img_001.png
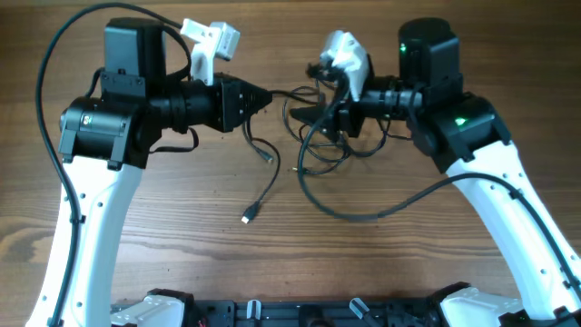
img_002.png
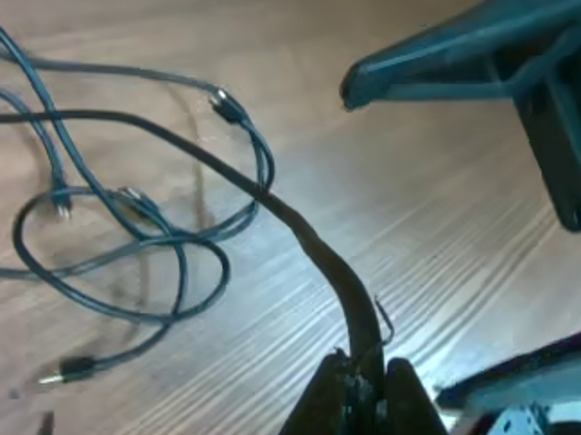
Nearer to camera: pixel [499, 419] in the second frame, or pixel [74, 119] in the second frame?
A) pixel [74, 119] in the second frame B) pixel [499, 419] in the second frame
A) pixel [74, 119] in the second frame
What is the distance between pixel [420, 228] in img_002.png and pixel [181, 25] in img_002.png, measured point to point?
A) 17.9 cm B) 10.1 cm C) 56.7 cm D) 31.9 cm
D) 31.9 cm
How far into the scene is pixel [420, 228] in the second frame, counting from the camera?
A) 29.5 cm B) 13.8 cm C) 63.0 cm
C) 63.0 cm
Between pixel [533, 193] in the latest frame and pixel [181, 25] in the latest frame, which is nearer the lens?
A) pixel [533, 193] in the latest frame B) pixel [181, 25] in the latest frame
B) pixel [181, 25] in the latest frame
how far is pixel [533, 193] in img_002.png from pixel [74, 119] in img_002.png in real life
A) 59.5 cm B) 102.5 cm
A) 59.5 cm
